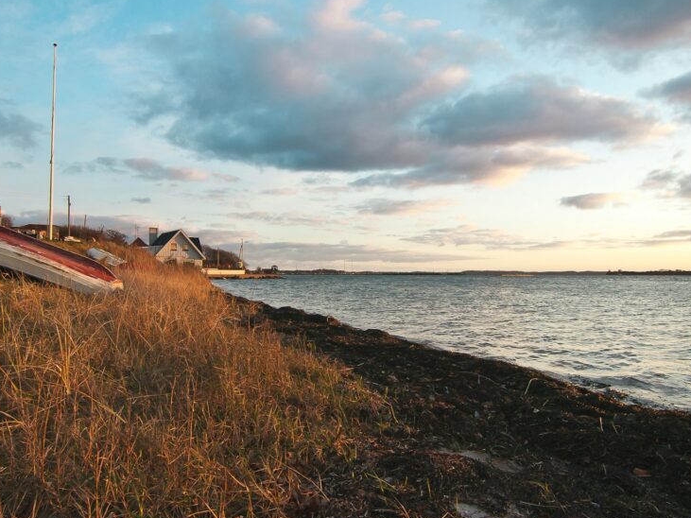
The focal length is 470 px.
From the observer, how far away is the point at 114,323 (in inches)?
221

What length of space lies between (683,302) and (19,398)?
1489 inches

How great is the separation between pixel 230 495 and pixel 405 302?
2599 cm

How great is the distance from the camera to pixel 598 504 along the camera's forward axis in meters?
3.24

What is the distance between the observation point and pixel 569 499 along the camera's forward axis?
3.27 m

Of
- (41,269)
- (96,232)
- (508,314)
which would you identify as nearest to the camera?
(41,269)

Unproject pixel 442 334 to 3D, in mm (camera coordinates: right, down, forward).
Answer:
(2820, 2213, 14091)

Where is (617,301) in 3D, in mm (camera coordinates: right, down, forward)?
(18664, 2930, 33872)

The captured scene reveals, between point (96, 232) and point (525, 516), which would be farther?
point (96, 232)

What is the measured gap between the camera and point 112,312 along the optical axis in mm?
6334

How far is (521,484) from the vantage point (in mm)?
3435

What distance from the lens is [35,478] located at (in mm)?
2398

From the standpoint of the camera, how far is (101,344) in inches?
191

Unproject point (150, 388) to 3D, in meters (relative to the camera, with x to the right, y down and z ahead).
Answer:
(-1.74, 1.16, 4.14)

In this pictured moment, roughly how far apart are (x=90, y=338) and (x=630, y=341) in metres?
13.8

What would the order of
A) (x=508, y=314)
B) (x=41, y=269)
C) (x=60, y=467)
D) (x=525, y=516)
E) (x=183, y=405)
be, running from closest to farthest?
(x=60, y=467) < (x=525, y=516) < (x=183, y=405) < (x=41, y=269) < (x=508, y=314)

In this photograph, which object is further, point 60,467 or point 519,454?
point 519,454

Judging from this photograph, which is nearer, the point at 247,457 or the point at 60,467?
the point at 60,467

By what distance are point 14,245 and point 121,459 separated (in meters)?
9.18

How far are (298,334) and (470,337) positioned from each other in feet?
17.3

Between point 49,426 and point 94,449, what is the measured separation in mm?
608

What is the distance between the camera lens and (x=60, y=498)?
7.60 ft

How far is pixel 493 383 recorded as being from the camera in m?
6.78
